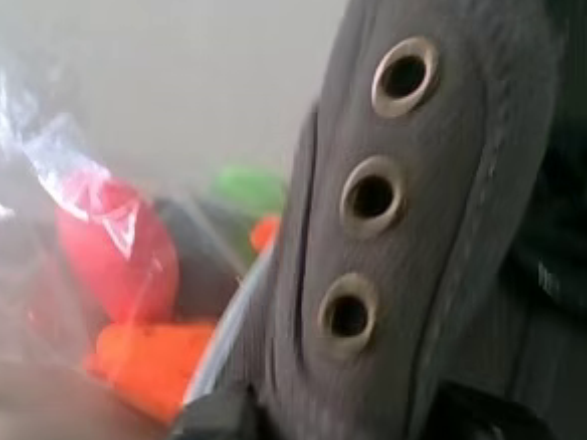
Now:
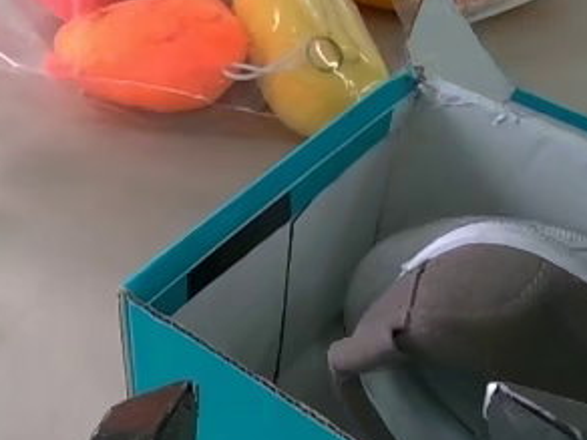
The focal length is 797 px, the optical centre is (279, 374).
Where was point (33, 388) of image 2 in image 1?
out of view
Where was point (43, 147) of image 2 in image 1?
[60, 430]
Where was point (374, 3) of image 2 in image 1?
hidden
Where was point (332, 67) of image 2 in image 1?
hidden
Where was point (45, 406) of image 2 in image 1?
out of view
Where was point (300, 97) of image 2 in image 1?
out of view
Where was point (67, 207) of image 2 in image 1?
out of view
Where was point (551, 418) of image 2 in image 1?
on the gripper
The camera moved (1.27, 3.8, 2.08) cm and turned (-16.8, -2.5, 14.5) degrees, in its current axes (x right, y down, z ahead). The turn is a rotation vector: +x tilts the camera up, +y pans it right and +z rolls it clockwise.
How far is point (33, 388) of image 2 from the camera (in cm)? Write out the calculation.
Match in image 1: out of view, so can't triangulate
Estimated depth ≈ 24.9 cm
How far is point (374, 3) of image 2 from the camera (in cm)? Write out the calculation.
Match in image 1: hidden, so can't triangulate
Estimated depth ≈ 39.4 cm
